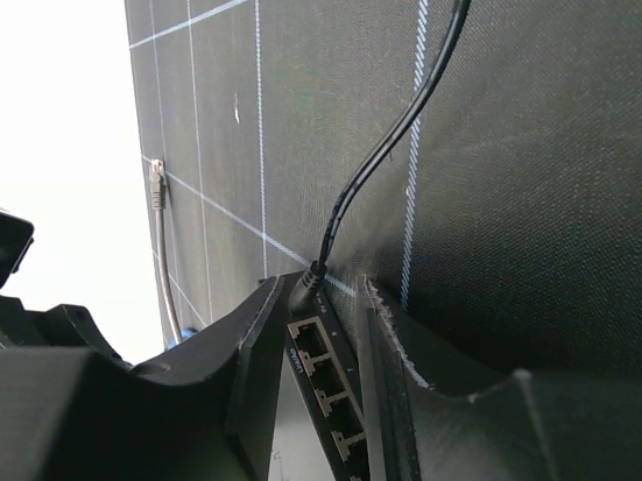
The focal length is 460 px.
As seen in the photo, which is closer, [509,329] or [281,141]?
[509,329]

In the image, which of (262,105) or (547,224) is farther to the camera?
(262,105)

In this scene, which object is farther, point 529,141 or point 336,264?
point 336,264

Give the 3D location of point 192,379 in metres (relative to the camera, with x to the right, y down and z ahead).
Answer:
(-0.019, 0.020, 0.067)

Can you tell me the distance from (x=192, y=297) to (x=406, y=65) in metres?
0.31

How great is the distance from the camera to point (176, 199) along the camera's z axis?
377mm

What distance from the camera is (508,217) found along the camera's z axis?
0.10 metres

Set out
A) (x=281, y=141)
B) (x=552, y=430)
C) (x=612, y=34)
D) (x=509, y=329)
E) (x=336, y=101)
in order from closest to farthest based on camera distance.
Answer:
(x=552, y=430)
(x=612, y=34)
(x=509, y=329)
(x=336, y=101)
(x=281, y=141)

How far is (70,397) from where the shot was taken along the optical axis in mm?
33

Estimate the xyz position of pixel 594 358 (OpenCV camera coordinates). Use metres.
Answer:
(0.053, 0.023, 0.087)

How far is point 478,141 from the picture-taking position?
4.06 inches

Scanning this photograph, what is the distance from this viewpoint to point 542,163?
0.296ft

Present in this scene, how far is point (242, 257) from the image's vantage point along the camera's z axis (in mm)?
255

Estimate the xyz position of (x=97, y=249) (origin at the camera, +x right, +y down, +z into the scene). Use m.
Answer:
(-0.261, 0.011, 0.534)

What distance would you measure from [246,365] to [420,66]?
85 mm

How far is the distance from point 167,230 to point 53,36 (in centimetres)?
23.2

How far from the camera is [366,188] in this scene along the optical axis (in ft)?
0.47

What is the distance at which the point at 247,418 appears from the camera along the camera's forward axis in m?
0.08

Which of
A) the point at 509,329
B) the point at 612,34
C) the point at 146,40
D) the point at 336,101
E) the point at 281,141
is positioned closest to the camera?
the point at 612,34

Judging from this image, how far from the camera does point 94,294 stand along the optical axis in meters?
0.55

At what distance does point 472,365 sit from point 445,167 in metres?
0.05

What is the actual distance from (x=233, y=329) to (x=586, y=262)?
72mm

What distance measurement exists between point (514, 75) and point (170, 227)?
36.4 cm
